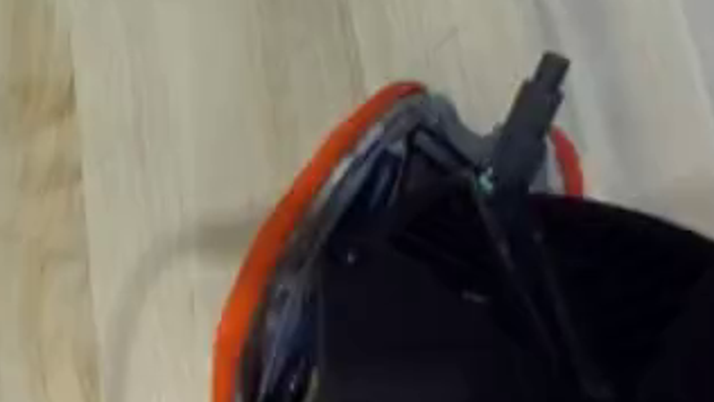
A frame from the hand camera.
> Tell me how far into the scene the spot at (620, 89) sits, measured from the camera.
37.2 centimetres.
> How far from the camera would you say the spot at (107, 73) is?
38.8 centimetres.
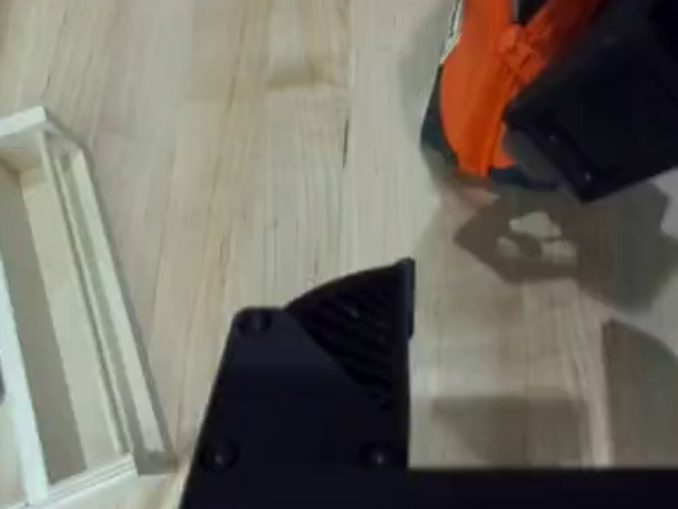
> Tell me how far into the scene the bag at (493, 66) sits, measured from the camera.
26.3 centimetres.
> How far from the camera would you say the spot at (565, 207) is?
32.0 centimetres.
